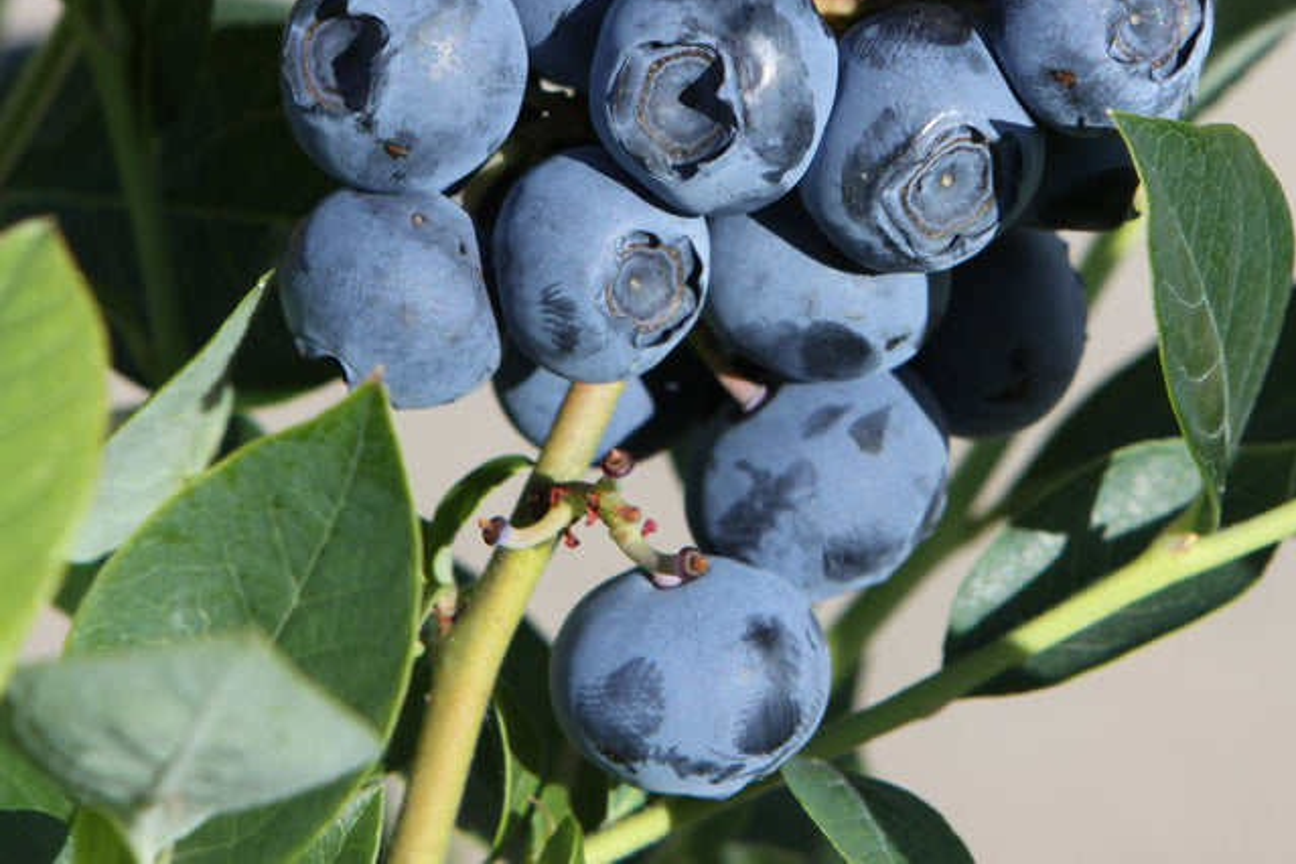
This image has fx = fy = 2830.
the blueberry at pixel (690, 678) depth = 7in
